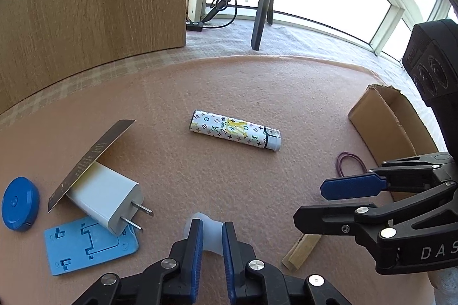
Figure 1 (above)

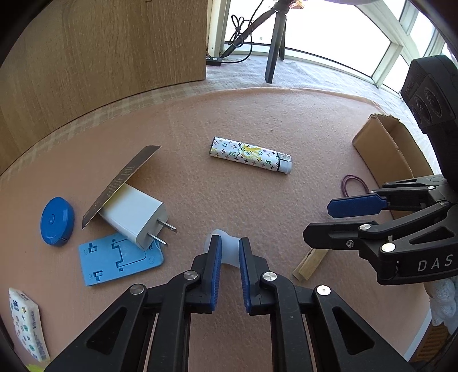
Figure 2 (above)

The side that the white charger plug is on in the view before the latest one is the left.
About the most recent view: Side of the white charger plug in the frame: left.
